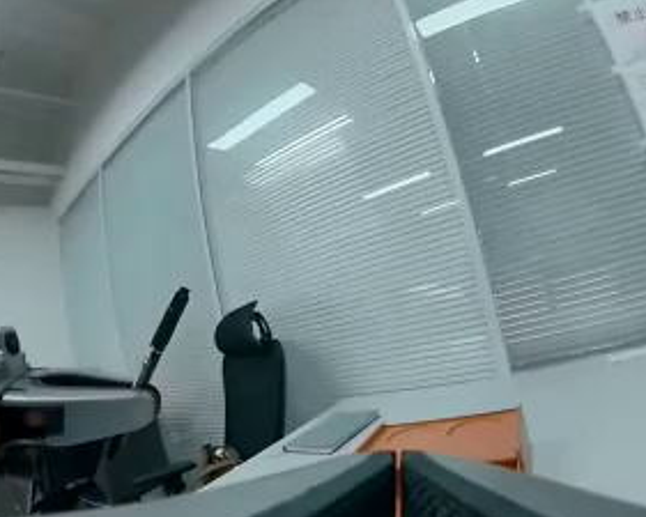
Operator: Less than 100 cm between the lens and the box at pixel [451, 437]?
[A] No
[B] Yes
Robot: B
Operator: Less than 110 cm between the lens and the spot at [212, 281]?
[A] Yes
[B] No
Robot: B
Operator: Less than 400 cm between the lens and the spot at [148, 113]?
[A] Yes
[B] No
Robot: A
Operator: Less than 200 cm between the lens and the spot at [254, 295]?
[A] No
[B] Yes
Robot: B
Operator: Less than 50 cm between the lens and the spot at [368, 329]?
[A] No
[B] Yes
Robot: A
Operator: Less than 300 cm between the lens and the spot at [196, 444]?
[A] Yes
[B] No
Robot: A
